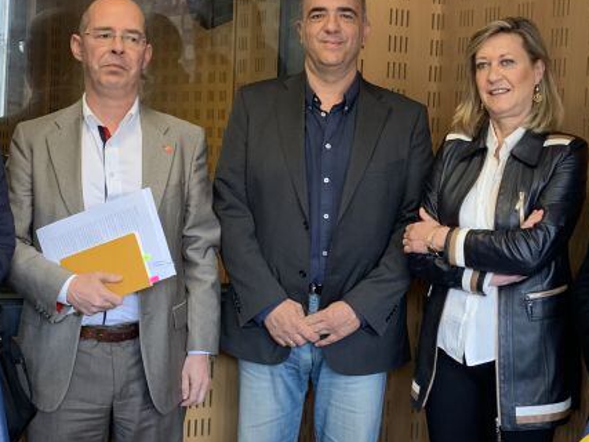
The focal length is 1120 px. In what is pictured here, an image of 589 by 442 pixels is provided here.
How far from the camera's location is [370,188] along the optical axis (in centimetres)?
351

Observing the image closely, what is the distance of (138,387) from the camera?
11.2ft

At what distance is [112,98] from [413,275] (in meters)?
1.07

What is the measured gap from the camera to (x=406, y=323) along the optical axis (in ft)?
12.1

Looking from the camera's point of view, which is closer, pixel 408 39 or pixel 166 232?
pixel 166 232

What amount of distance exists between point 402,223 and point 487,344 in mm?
532

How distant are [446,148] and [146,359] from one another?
1.11 meters

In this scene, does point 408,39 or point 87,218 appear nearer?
point 87,218

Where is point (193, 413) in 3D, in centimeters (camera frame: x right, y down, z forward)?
(-35, 68, 399)

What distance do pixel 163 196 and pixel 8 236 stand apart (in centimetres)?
51

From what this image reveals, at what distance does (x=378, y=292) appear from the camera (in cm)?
345

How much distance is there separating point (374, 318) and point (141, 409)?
0.76 metres

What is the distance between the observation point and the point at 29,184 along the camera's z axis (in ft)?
11.2

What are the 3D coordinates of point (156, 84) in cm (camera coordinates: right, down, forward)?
(-48, -47, 394)

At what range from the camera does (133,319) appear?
340cm

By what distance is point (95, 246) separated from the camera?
3281 mm

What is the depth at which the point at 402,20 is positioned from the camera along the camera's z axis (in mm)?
4356

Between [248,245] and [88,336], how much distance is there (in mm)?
549

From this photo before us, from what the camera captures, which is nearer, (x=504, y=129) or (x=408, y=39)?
(x=504, y=129)

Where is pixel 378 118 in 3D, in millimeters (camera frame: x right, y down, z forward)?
(270, -328, 3560)

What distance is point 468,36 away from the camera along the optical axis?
428 cm
